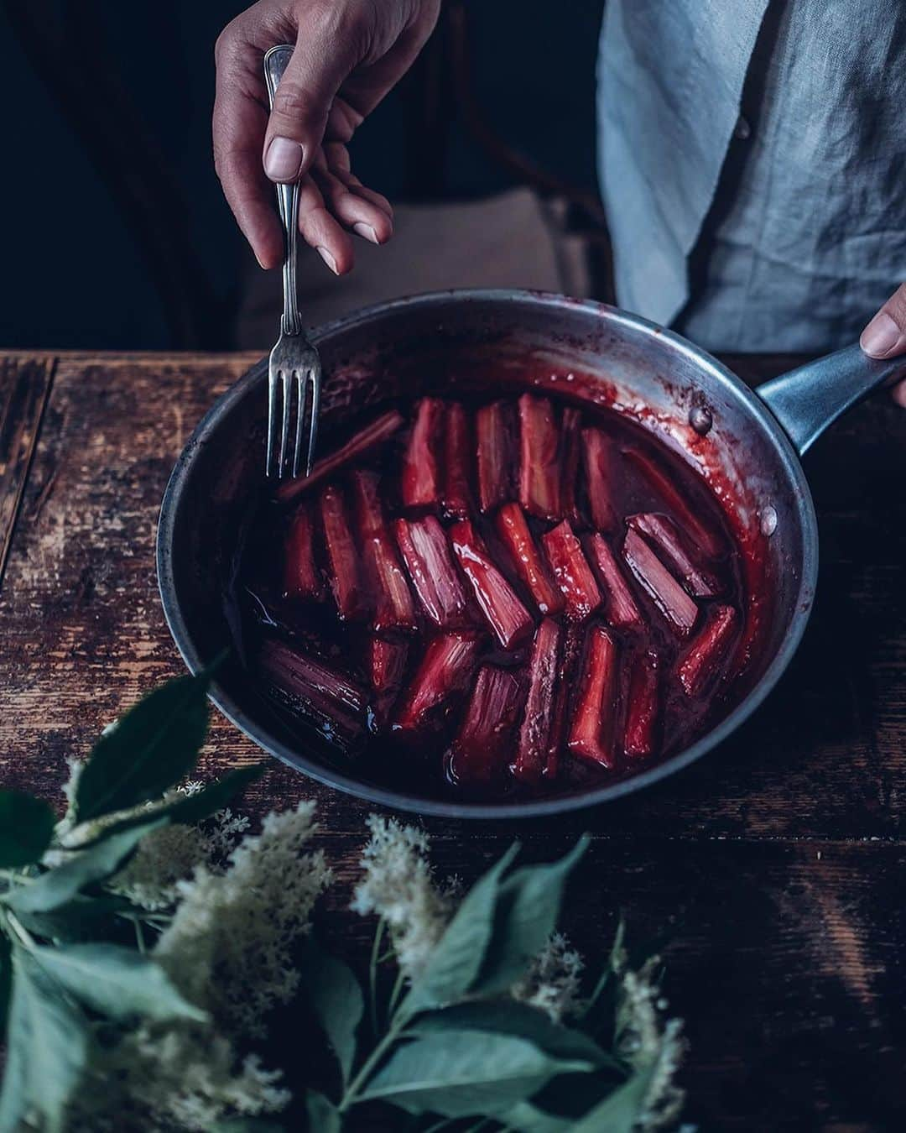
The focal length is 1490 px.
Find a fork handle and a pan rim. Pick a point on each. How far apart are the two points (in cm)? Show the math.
Fork handle: at (284, 197), depth ~ 62.3 cm
Pan rim: at (528, 805), depth ~ 53.9 cm
Gap in the image plane ~ 25.9 cm
Depth gap = 62.3 - 53.9 = 8.4 cm
Total distance = sqrt(gap in the image plane**2 + depth gap**2) = sqrt(25.9**2 + 8.4**2) = 27.2 cm
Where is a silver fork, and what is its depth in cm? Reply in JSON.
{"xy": [291, 339], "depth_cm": 63.3}
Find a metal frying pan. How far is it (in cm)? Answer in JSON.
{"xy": [554, 364], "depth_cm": 68.9}
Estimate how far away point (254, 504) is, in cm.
65.7
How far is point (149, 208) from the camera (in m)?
0.828
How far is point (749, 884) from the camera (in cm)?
58.5
